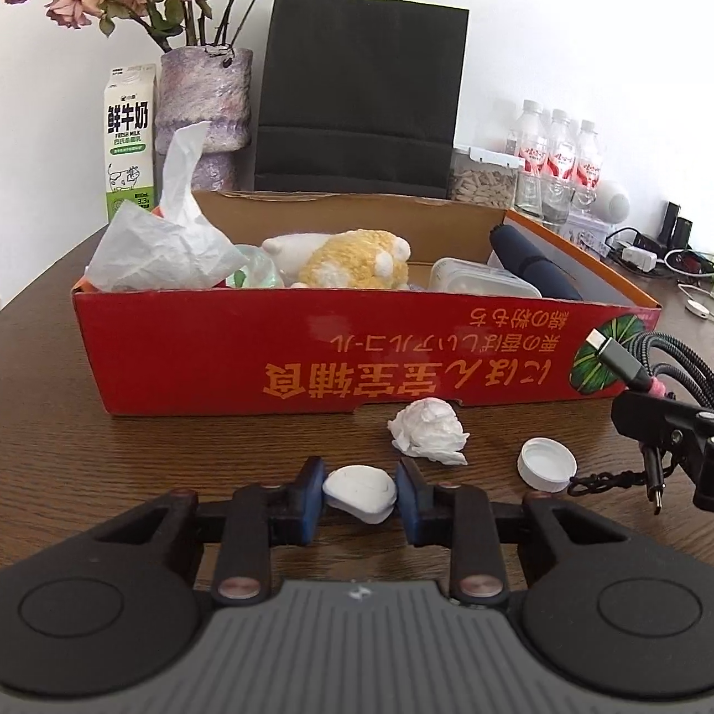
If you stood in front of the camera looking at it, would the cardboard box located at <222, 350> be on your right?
Yes.
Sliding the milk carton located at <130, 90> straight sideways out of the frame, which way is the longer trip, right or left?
Right.
